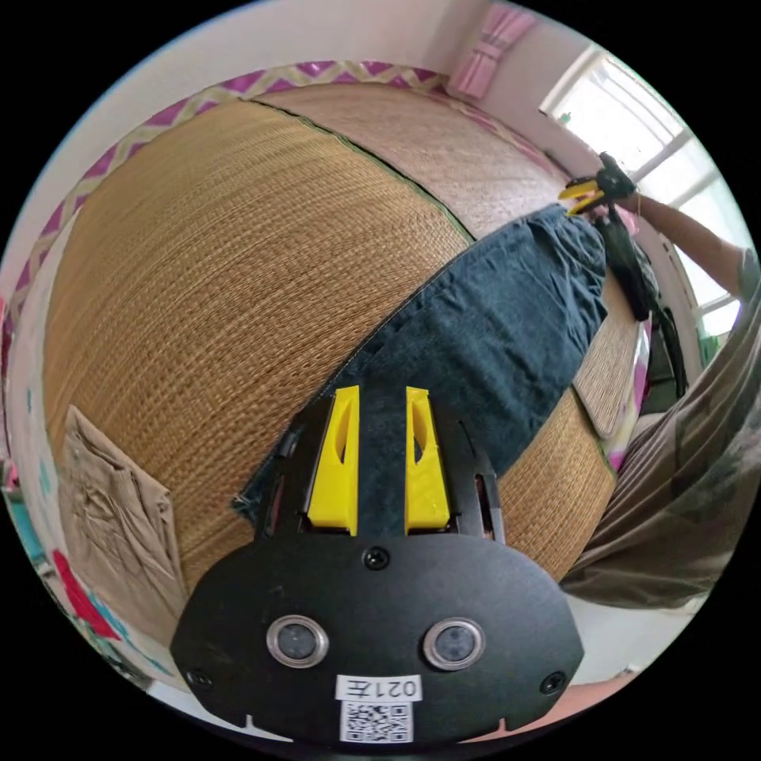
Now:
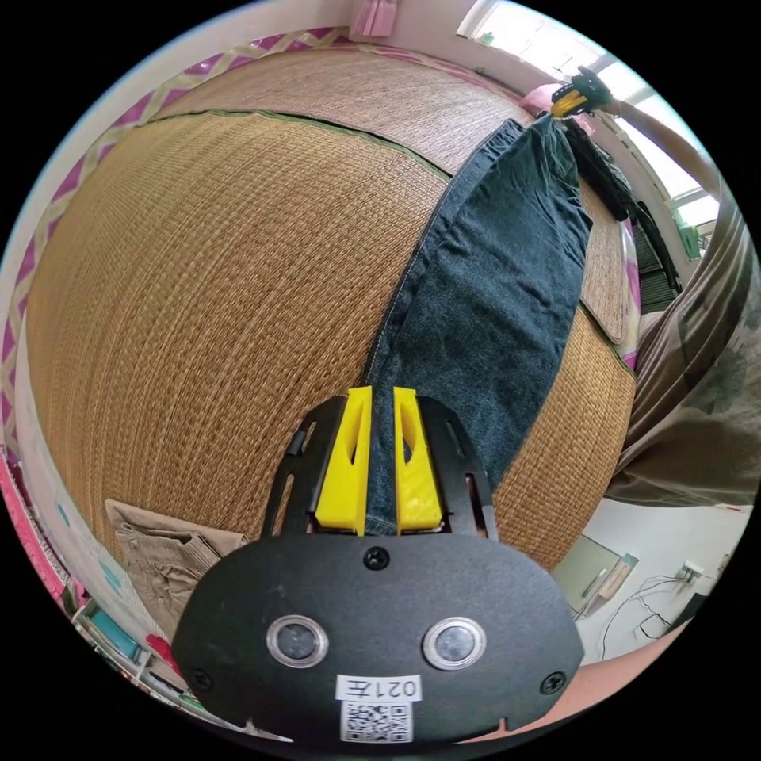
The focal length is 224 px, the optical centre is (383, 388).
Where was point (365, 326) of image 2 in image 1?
[344, 345]
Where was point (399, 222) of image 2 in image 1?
[409, 266]
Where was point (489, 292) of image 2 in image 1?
[471, 349]
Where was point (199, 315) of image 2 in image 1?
[216, 286]
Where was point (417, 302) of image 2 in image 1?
[396, 338]
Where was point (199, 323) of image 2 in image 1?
[213, 292]
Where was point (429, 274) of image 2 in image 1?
[416, 317]
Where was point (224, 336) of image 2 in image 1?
[227, 311]
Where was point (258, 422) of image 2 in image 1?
[222, 394]
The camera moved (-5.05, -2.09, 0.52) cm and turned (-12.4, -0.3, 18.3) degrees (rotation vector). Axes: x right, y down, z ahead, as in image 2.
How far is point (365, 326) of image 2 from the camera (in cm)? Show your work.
Same point in image 1: (344, 345)
Lens distortion: small
Without the rotation = (344, 345) rotated by (12.4, 0.3, -18.3) degrees = (323, 308)
Shift in x = 323 - 365 = -42 px
Pixels from centre = 323 - 383 = -60 px
Depth = (focal length · move right - pixels from centre · move ahead) / shift = (224 · (-5.05) - (-60) · 0.52) / (-42) = (-1131.2 - (-31.2)) / (-42) = -1100 / (-42) = 26.2 cm
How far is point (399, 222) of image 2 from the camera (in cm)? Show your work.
Same point in image 1: (409, 266)
Lens distortion: too large to triangulate
Estimated depth ≈ 26.0 cm
